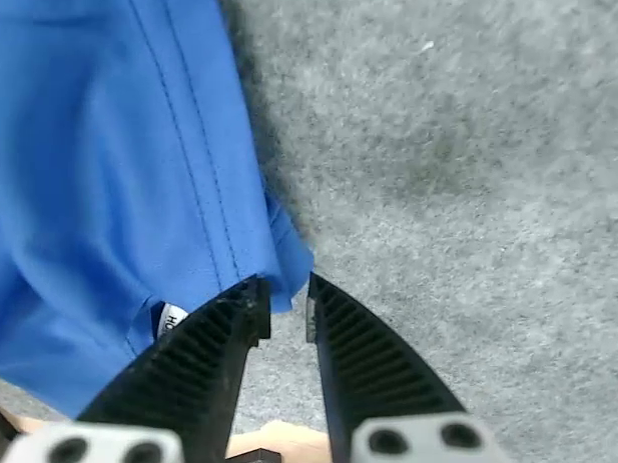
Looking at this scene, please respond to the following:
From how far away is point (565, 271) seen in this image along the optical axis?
17.1 centimetres

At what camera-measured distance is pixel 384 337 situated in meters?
0.105

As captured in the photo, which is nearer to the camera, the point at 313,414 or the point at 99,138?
the point at 99,138

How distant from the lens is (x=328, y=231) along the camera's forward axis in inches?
6.32

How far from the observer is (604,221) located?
0.515 feet

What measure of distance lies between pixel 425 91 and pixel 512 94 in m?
0.024

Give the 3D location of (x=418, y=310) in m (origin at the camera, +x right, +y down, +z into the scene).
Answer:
(0.044, 0.032, 0.185)

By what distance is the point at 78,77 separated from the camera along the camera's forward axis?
125mm

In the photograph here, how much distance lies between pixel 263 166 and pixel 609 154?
10.6cm

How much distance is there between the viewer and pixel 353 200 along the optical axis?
0.152m

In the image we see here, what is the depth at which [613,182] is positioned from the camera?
0.147 m

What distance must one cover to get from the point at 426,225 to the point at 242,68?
0.264 feet

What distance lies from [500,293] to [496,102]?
0.261 feet

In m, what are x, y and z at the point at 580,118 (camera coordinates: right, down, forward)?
(0.079, -0.033, 0.134)

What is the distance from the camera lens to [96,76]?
125 mm

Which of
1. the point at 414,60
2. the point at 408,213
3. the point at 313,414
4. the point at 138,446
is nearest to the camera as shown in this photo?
the point at 138,446

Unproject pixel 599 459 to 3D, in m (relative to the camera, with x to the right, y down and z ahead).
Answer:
(0.164, 0.129, 0.259)

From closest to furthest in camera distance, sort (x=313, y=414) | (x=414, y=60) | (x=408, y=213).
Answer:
1. (x=414, y=60)
2. (x=408, y=213)
3. (x=313, y=414)

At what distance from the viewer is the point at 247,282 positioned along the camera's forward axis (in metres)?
0.132

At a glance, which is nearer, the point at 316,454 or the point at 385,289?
the point at 385,289

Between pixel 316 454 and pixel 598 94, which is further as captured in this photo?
pixel 316 454

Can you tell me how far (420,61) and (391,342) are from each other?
75mm

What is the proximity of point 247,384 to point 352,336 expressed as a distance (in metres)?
0.129
